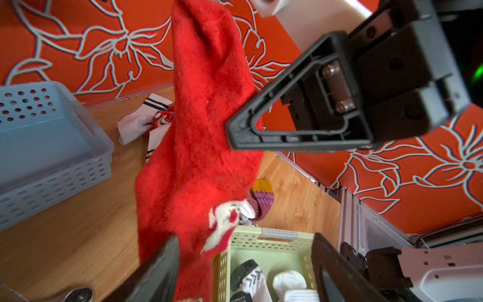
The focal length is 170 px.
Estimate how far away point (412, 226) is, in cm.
57.1
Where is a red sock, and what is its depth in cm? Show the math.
Pixel: (195, 175)
Edge pixels: (180, 258), (231, 16)
Apparent span = sqrt((231 - 180)**2 + (258 - 16)**2) = 247 px
Physical span ~ 12.9 cm
Depth = focal length * physical span / apparent span = 170 * 12.9 / 247 = 8.9 cm
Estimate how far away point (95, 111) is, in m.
0.435
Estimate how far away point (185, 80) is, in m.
0.094
